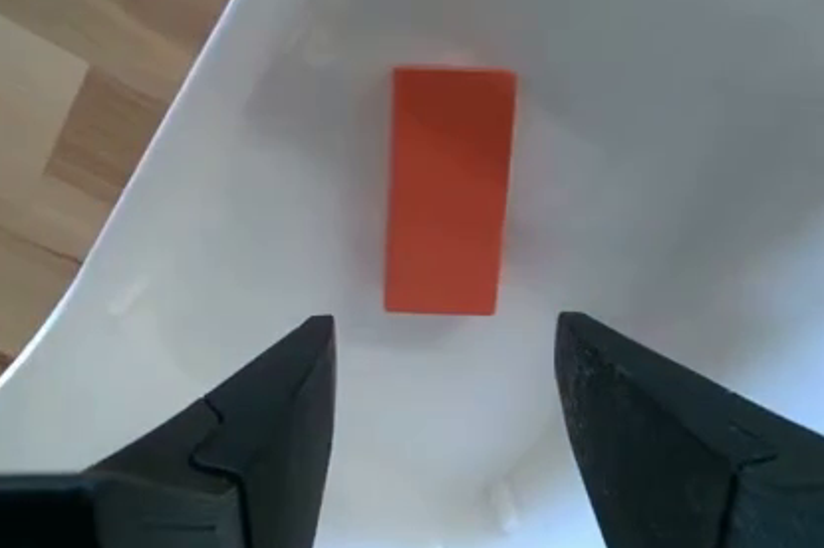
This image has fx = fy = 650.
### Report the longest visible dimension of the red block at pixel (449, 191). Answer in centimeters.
around 6 cm

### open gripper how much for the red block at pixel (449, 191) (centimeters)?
around 3 cm

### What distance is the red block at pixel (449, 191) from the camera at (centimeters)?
around 16 cm

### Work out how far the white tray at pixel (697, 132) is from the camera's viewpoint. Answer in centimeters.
around 17 cm

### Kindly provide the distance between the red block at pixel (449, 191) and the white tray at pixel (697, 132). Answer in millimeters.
around 69 mm

